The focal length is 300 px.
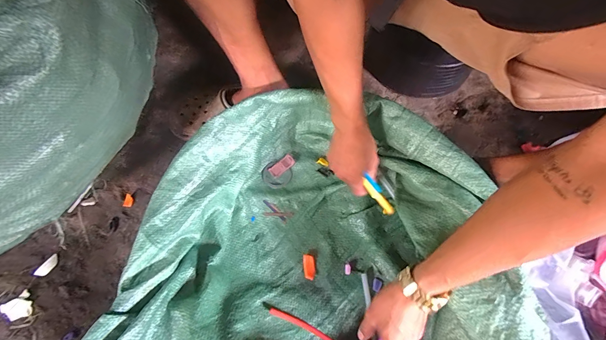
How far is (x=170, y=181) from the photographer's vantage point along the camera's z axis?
1.667 feet

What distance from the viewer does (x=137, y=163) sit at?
2.044 feet

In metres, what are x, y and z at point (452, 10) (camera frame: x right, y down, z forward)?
(0.205, -0.219, 0.414)

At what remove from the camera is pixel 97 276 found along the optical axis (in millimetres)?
556

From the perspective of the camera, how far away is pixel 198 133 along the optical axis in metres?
0.51

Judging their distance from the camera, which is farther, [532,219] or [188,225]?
[188,225]

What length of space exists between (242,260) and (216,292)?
7.7cm

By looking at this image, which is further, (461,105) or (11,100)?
(461,105)

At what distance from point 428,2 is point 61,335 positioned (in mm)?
812

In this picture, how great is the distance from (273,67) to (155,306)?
434mm

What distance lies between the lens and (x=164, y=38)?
72.0 centimetres

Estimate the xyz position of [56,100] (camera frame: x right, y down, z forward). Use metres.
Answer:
(-0.274, -0.078, 0.332)

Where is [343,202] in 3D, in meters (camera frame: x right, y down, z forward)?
(0.081, 0.064, 0.596)

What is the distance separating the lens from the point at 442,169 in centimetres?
46.6

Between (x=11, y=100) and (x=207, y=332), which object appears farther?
(x=207, y=332)

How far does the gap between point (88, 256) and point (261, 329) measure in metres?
0.37

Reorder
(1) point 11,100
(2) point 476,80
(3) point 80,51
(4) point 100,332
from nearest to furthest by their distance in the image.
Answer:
(1) point 11,100 < (3) point 80,51 < (4) point 100,332 < (2) point 476,80

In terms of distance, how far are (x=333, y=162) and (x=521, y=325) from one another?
0.34 meters

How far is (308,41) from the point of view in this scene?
0.38 metres

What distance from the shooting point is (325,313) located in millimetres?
526

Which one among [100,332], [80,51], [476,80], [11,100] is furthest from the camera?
[476,80]

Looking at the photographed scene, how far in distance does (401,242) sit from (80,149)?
21.47 inches

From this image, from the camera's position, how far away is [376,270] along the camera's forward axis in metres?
0.55
